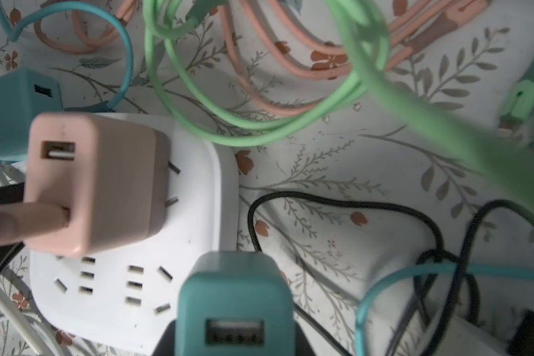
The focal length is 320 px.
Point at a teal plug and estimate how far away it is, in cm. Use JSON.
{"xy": [234, 345], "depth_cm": 6.8}
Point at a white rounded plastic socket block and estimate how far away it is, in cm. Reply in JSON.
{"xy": [106, 297], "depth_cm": 13.9}
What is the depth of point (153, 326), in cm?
13.2
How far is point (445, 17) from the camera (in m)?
0.130
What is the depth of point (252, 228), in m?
0.150
